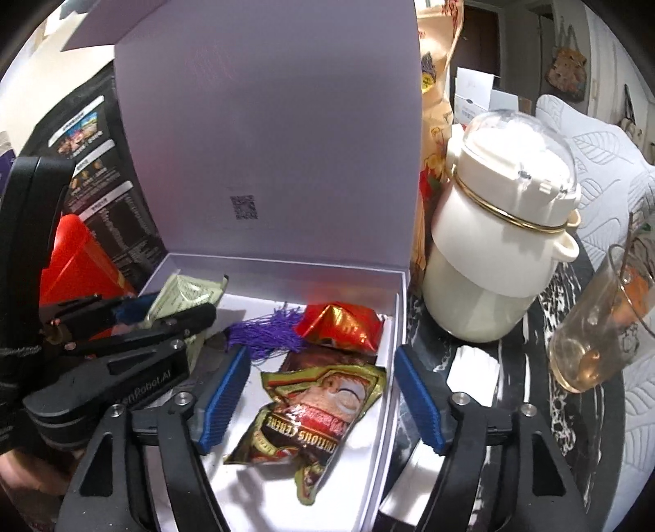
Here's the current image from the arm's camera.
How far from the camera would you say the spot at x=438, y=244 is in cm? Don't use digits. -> fifteen centimetres
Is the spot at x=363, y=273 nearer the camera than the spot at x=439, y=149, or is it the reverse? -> the spot at x=439, y=149
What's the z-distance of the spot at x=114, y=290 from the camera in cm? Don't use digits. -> eighteen centimetres
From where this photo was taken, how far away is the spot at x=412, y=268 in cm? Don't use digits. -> eighteen centimetres
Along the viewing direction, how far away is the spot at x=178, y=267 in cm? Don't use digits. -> twenty-three centimetres
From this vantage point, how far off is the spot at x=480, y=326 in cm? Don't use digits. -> fifteen centimetres
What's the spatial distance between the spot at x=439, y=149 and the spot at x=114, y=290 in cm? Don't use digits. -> twenty-nine centimetres
